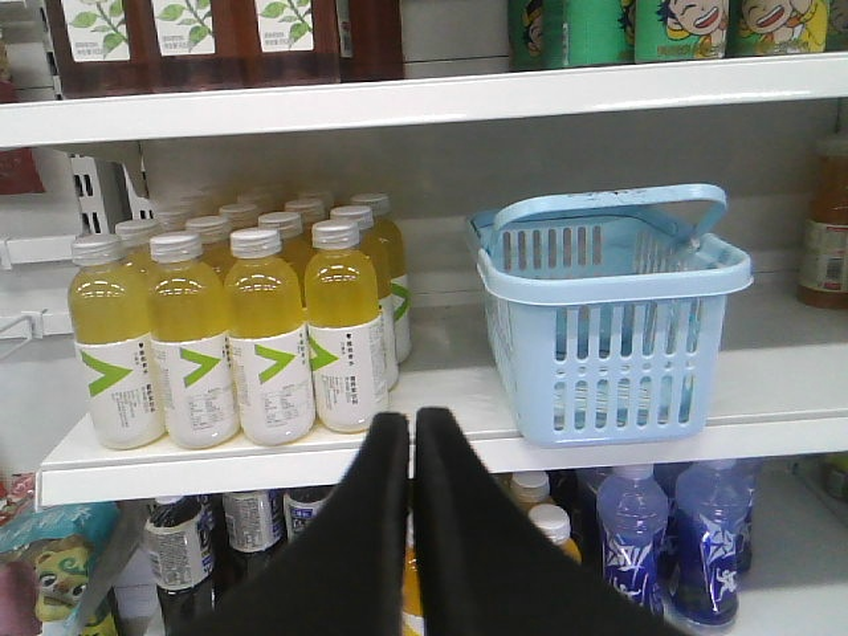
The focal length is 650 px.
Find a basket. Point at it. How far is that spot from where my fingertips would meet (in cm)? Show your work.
Where the fingertips would meet: pixel (407, 456), depth ≈ 12.0 cm
Basket: pixel (616, 361), depth ≈ 50.1 cm
Forward = object depth − fingertip depth = 50.1 − 12.0 = 38.1 cm
Right of the fingertips ≈ 16.0 cm
Down from the fingertips ≈ 2.2 cm
Total distance = √(forward² + right² + down²) = √(38.1² + 16.0² + 2.2²) = 41.4 cm
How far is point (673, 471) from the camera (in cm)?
70.8
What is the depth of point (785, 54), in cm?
50.7
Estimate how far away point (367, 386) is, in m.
0.566
